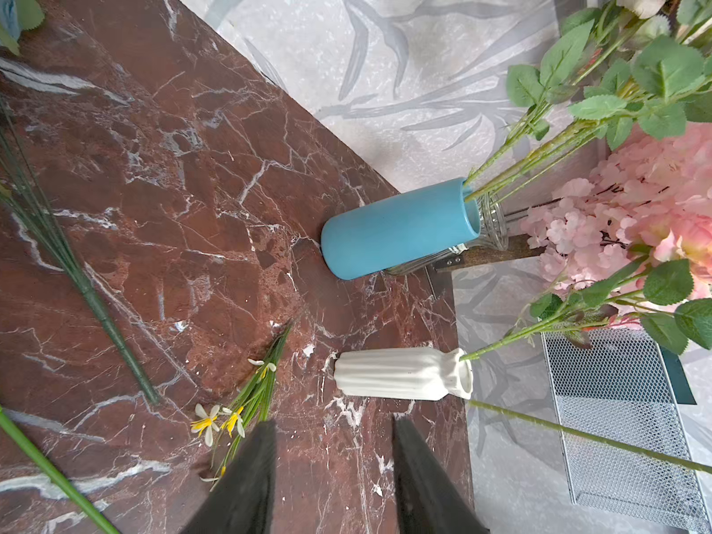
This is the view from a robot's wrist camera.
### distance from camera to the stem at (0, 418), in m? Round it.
0.19 m

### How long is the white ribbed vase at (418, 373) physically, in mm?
181 mm

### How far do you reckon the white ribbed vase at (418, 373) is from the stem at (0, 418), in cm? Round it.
36 cm

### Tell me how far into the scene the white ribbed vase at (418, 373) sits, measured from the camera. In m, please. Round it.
0.35 m

